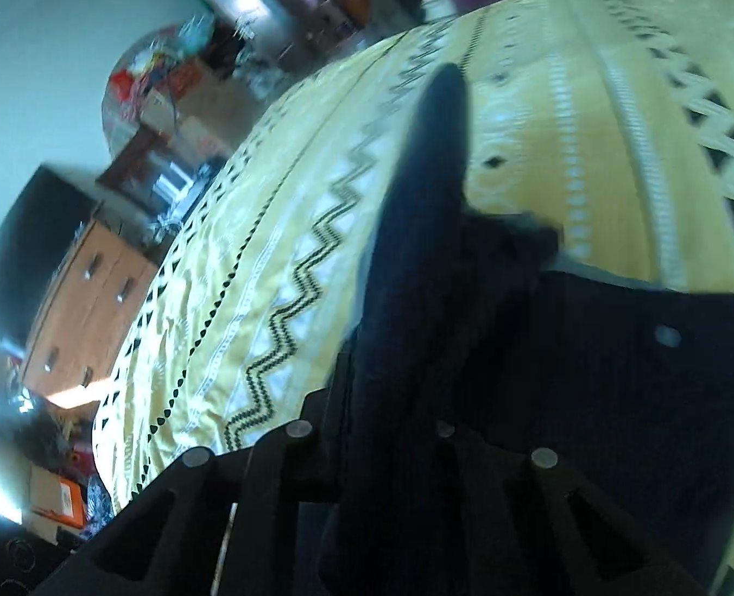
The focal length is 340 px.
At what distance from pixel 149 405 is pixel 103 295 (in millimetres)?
851

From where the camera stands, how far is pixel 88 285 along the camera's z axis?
0.93m

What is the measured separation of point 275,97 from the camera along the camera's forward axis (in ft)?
5.11

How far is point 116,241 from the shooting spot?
3.292 ft

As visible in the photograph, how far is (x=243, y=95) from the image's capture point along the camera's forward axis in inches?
54.89

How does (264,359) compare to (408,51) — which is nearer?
(264,359)

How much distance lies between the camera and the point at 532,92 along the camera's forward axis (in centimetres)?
33.2

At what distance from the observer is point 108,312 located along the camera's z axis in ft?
3.26

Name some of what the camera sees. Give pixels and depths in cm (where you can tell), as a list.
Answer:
- black screen [21, 254]
- wooden dresser [92, 309]: 94.3 cm
- navy garment [619, 363]
- bedcover [537, 130]: 29.8 cm

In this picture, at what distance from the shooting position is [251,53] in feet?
4.74

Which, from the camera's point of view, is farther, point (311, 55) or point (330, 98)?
point (311, 55)

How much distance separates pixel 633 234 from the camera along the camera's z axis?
0.642 ft

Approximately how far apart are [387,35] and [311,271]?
1177 millimetres

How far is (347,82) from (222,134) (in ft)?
2.79

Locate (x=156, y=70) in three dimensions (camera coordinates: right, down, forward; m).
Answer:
(-1.017, -1.079, 1.072)

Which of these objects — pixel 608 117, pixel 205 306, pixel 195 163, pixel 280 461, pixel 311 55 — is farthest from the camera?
pixel 311 55

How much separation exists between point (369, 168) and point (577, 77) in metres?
0.32

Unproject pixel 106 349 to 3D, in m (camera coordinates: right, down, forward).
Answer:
(-1.007, 0.206, 0.987)
